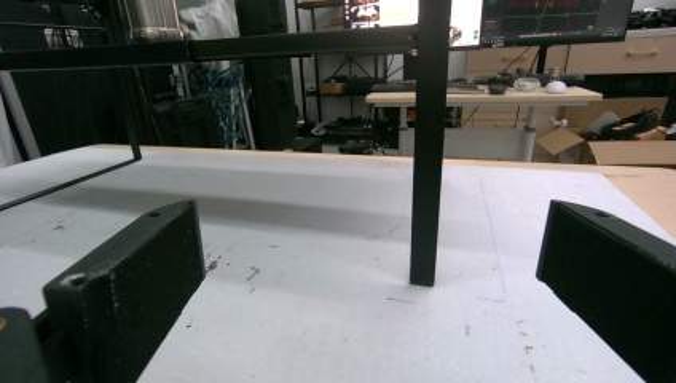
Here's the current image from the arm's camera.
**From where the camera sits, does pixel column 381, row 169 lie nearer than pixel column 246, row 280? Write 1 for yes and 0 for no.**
0

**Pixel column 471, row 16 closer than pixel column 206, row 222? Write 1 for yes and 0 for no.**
0

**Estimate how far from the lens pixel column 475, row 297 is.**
Pixel column 475, row 297 sits about 20.2 centimeters away.

